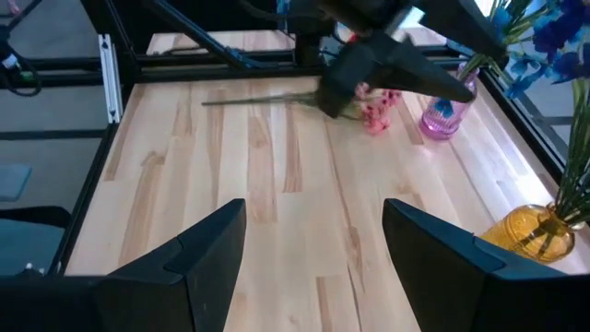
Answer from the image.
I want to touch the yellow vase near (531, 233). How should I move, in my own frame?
Right by 25 centimetres / down by 13 centimetres / forward by 18 centimetres.
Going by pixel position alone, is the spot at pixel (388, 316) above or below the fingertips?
Below.
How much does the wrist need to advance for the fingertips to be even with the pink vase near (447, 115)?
Approximately 26 centimetres.
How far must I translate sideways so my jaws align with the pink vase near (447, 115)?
Right by 17 centimetres.
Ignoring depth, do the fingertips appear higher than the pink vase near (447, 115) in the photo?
No.
